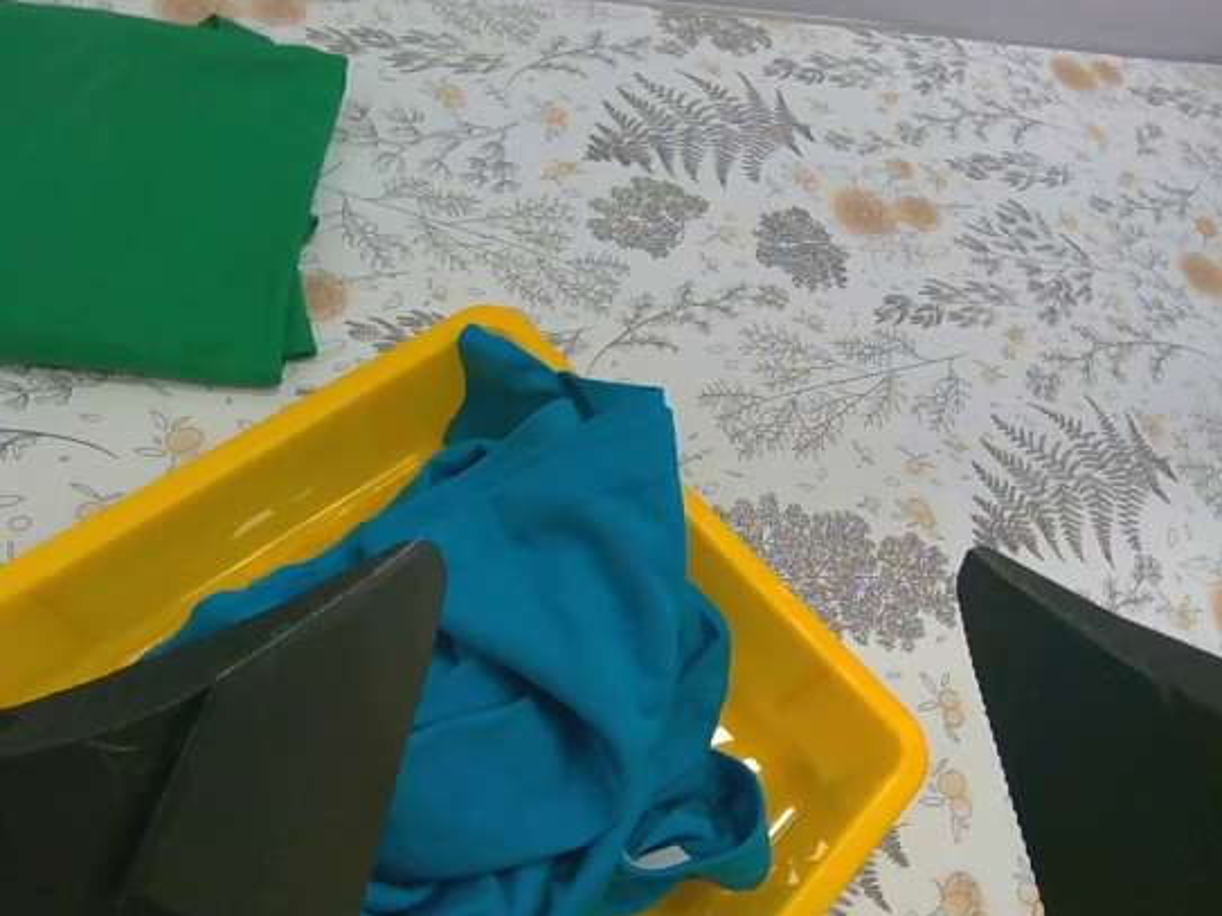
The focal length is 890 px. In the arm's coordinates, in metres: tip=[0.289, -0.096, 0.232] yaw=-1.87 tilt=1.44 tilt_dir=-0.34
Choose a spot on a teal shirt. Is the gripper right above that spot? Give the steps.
Teal shirt: pixel (563, 788)
Spot straight below the gripper: (552, 767)
Gap right in the image: about 0.005 m
Gap up in the image: about -0.006 m
Image right, in the arm's axes = (cos(yaw), sin(yaw)) = (cos(-1.87), sin(-1.87)) = (-0.295, -0.956)
Image up, in the arm's axes = (-sin(yaw), cos(yaw)) = (0.956, -0.295)
Move = gap right * image right + gap up * image up = 0.005 * (-0.295, -0.956) + (-0.006) * (0.956, -0.295) = (-0.007, -0.003) m
Goal = tip + move = (0.289, -0.096) + (-0.007, -0.003) = (0.282, -0.099) m
Length of the move = sqrt((-0.007)^2 + (-0.003)^2) = 0.008 m
Lined up (within 0.02 m)? 0.008 < 0.02, so yes
